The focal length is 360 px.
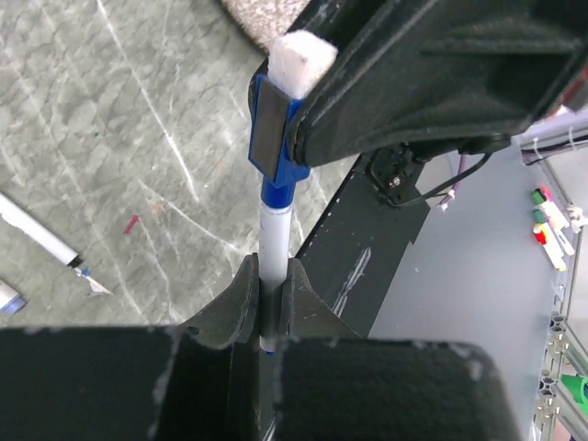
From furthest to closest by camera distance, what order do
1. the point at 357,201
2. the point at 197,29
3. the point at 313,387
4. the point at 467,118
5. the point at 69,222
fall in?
the point at 357,201 > the point at 197,29 > the point at 69,222 > the point at 467,118 > the point at 313,387

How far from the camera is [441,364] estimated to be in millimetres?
32

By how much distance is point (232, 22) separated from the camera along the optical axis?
34.5 centimetres

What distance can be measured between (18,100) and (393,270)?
37.7 cm

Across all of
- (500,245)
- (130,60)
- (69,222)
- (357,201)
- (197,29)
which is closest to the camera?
(69,222)

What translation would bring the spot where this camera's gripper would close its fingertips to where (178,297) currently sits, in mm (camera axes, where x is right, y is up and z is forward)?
(-83, -40, 131)

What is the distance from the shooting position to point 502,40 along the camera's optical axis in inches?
3.33

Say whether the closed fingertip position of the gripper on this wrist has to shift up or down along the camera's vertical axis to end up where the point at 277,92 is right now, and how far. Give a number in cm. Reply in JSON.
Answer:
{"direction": "up", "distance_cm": 4.5}

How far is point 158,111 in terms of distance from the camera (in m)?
0.292

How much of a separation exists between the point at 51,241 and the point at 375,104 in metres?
0.235

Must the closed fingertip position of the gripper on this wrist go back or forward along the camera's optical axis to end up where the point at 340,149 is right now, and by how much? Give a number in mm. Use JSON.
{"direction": "back", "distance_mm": 67}

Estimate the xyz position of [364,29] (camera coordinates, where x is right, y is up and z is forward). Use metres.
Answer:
(0.014, 0.038, 0.071)

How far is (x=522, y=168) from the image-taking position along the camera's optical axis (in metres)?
0.665

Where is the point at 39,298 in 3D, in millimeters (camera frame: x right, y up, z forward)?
(-164, -49, 230)

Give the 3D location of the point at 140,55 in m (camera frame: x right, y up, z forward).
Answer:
(-0.124, 0.136, 0.290)

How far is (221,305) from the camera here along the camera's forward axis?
9.2 cm

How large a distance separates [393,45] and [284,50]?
22 mm

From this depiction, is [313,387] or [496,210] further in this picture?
[496,210]

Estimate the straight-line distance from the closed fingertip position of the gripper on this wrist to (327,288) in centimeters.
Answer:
22.0

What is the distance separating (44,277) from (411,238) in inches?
14.79

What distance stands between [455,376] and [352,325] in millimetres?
354

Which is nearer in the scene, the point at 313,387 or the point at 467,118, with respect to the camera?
the point at 313,387

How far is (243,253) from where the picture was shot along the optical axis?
1.044 ft

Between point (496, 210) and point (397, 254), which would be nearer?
point (397, 254)

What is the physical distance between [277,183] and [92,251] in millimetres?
218

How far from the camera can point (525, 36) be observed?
0.088m

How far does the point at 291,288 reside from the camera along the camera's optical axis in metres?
0.106
